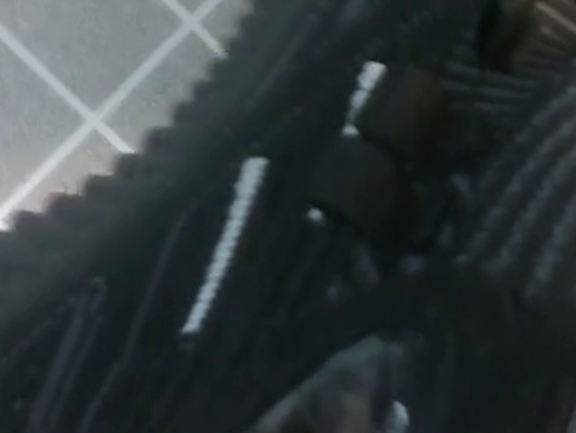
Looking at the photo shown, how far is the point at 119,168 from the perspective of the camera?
288 millimetres

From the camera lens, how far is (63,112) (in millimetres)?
287

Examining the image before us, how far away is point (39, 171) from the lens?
28.7 cm

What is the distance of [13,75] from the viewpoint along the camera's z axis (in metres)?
0.28

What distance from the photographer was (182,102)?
0.29 metres

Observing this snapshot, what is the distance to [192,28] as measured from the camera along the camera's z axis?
0.29m

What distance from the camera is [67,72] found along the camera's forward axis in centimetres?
28.7

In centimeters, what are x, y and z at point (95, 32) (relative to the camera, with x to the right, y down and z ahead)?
(-5.3, -5.1, 28.8)

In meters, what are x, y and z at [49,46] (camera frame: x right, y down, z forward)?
(-0.065, -0.047, 0.286)

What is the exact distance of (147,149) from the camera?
0.29 meters

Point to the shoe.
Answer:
(255, 198)
